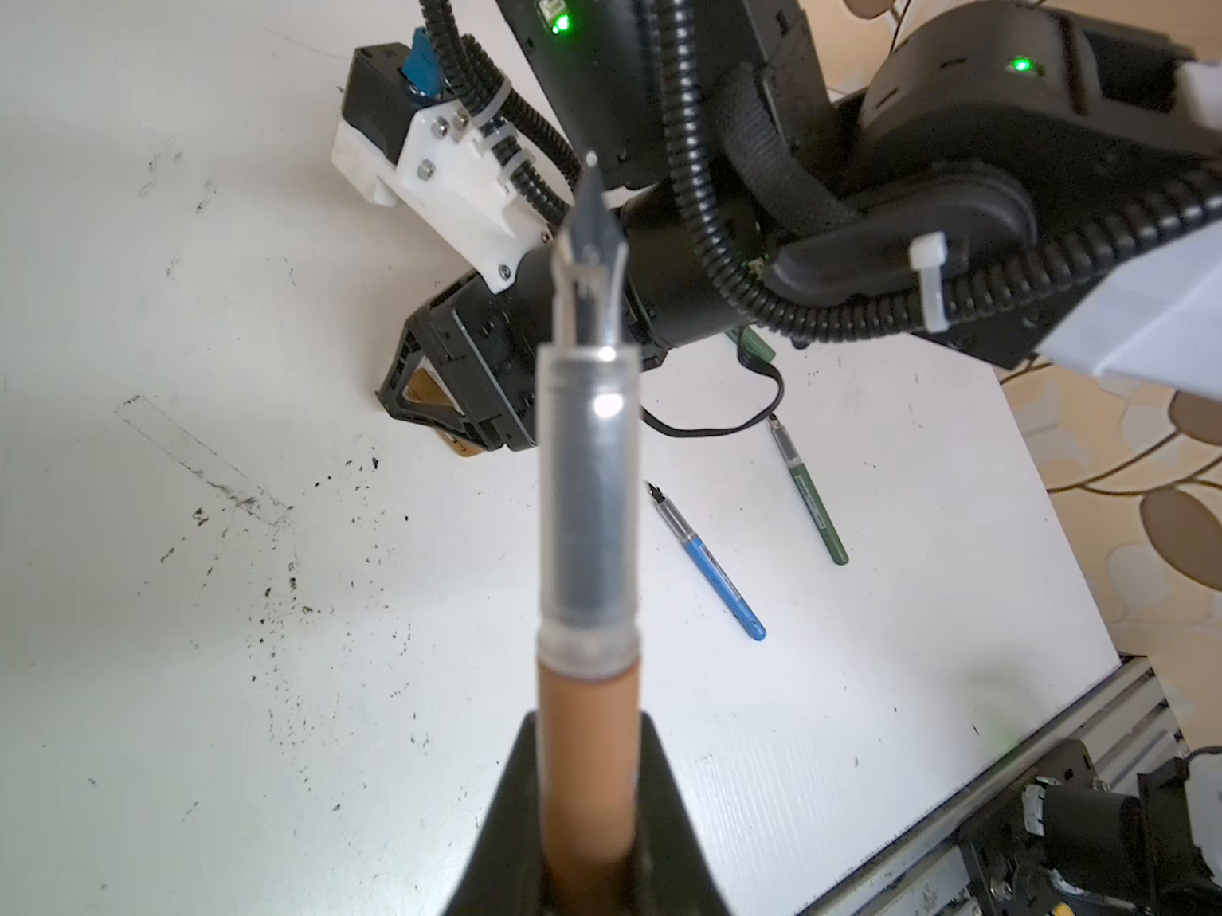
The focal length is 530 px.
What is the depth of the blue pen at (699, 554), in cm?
33.5
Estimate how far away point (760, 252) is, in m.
0.154
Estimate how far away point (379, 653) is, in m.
0.260
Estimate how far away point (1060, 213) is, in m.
0.120
